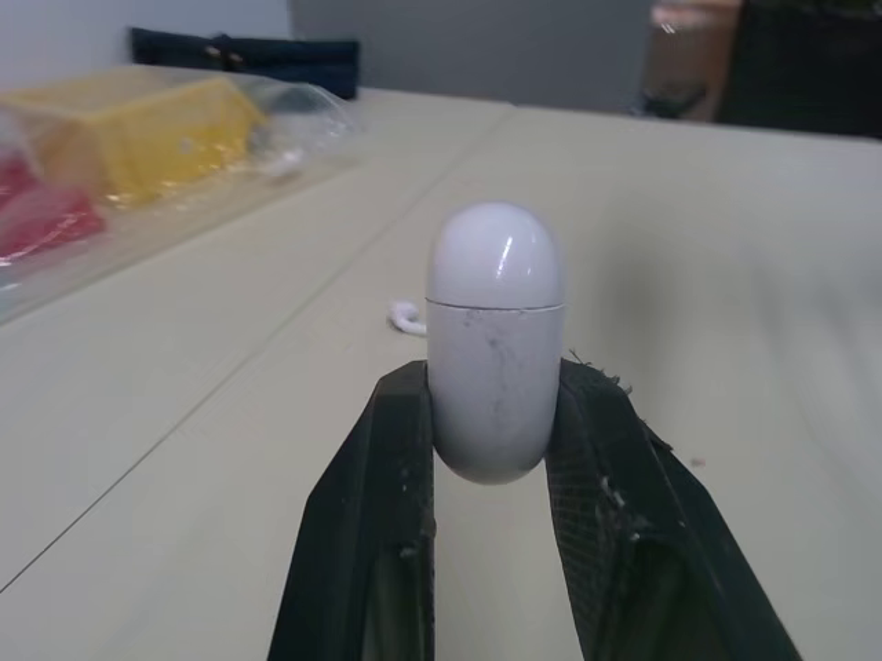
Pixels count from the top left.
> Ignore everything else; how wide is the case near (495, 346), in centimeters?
2.0 cm.
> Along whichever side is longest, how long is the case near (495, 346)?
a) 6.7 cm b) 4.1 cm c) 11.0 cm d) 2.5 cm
b
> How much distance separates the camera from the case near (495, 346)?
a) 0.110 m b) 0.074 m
b
